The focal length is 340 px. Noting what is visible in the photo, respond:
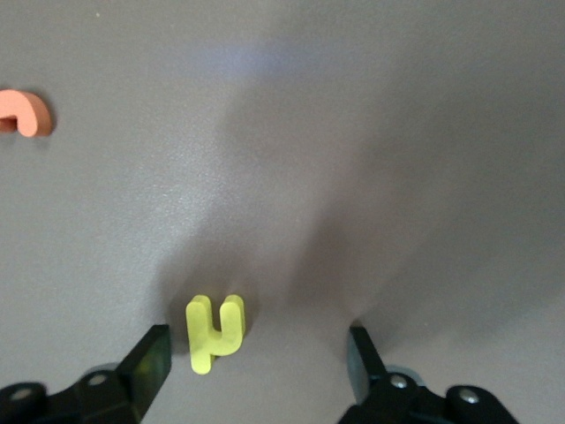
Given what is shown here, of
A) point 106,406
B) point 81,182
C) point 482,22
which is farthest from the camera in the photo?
point 81,182

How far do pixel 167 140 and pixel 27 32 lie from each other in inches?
2.66

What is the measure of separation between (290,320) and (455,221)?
78mm

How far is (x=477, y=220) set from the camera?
13.3 centimetres

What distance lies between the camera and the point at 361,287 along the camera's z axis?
0.465 feet

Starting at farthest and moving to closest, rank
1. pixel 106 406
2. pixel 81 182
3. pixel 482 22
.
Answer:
pixel 81 182
pixel 482 22
pixel 106 406

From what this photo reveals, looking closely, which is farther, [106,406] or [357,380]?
[357,380]

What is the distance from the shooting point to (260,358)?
0.151 m

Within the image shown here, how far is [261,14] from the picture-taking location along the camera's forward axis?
0.409 feet

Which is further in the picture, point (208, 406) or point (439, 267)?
point (208, 406)

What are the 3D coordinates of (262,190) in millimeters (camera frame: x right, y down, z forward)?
(-9, -9, 137)

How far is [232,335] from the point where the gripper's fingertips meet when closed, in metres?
0.026

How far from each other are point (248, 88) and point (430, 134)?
0.071 metres

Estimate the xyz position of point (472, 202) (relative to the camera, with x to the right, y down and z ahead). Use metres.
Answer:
(0.073, -0.004, 0.132)

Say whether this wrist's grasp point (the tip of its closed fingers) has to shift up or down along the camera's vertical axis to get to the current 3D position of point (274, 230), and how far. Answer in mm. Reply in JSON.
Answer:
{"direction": "up", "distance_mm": 53}

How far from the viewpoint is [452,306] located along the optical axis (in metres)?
0.140

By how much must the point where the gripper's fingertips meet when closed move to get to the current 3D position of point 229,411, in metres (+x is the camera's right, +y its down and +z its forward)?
(-0.015, 0.032, -0.006)

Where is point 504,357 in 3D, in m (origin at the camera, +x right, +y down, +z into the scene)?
(0.093, 0.061, 0.143)

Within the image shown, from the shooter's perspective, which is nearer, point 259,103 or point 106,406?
point 106,406

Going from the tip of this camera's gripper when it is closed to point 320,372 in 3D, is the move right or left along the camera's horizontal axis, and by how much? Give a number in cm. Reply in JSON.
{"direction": "right", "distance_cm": 2.6}

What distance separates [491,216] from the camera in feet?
0.435

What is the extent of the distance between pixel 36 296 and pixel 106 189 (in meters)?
0.063

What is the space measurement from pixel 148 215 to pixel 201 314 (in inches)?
1.86

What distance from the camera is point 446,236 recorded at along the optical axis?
0.135m

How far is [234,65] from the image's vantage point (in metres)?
0.129

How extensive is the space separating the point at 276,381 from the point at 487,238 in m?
0.108

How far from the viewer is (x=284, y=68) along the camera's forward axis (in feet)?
0.419
